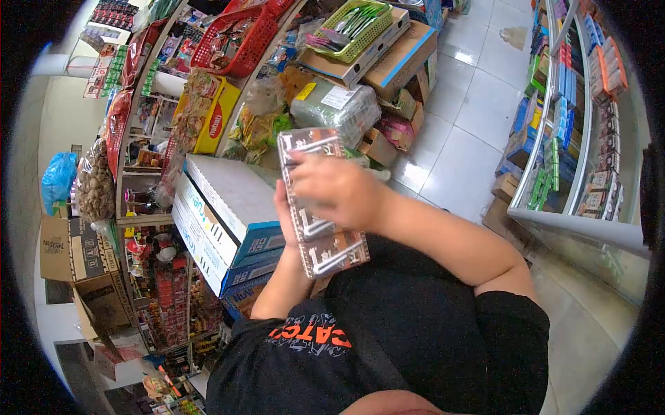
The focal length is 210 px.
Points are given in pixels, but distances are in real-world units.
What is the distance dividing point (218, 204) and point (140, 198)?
73.5 cm

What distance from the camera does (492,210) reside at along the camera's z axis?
1047 millimetres

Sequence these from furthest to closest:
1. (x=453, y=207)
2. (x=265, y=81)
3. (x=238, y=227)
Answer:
(x=453, y=207)
(x=265, y=81)
(x=238, y=227)

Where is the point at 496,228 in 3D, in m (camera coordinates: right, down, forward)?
(0.999, 0.190, 1.018)

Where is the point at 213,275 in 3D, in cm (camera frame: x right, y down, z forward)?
(-33.4, 21.5, 49.3)

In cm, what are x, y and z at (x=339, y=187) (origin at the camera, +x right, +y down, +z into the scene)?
(0.6, -1.0, 21.4)

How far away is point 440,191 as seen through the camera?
1259 millimetres

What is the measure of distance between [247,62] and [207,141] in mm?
304

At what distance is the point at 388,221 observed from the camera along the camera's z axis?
0.826ft

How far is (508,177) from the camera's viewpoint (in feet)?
2.60

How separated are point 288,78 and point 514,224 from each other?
59.40 inches

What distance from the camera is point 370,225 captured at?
24.4cm

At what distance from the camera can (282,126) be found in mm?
896

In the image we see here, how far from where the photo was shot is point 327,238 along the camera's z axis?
0.27 m

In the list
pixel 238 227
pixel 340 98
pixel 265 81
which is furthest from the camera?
pixel 265 81

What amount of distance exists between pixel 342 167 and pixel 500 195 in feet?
3.46

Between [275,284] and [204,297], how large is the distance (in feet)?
4.82

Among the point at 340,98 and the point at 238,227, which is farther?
the point at 340,98

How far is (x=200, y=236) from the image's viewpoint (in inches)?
20.56

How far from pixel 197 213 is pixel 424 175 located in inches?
50.12

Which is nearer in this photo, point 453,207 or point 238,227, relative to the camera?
point 238,227

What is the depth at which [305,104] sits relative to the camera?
768 millimetres
